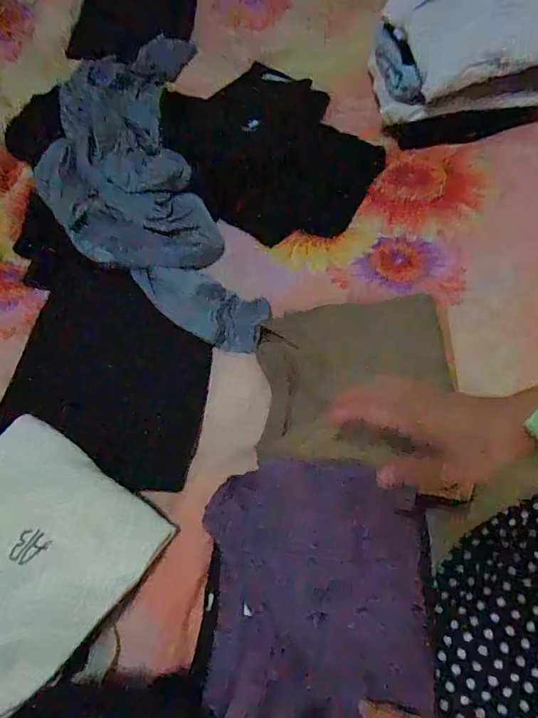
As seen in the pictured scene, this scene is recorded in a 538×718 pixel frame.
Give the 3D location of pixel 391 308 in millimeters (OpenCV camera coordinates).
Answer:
(159, -65, 603)

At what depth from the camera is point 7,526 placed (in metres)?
0.480

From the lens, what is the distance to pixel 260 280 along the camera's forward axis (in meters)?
0.637

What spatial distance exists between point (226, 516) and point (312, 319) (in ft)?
0.852

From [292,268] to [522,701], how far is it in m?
0.525

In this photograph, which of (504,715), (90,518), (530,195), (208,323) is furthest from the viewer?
(530,195)

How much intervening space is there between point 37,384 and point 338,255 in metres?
0.451

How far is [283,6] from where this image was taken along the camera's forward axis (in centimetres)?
90.1

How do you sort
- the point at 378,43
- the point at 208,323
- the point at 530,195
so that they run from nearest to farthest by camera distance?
the point at 208,323 → the point at 530,195 → the point at 378,43

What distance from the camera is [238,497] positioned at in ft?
1.637

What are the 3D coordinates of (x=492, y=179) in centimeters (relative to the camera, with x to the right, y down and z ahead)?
(33.8, -27.2, 70.3)

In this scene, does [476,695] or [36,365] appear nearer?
[476,695]

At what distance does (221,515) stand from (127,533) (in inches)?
3.96

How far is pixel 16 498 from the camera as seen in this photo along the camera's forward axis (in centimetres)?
49.1

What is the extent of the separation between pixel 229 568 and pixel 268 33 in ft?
3.278

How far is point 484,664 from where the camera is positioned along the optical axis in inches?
15.91

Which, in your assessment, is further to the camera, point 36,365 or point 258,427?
point 36,365

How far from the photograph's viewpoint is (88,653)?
0.450m

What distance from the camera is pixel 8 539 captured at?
1.555ft

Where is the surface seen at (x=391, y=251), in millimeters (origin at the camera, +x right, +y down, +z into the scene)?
(173, -152, 655)

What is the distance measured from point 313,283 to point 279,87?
43.1cm

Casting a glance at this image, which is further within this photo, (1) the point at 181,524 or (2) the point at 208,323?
(2) the point at 208,323

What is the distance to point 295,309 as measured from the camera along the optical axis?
1.985ft
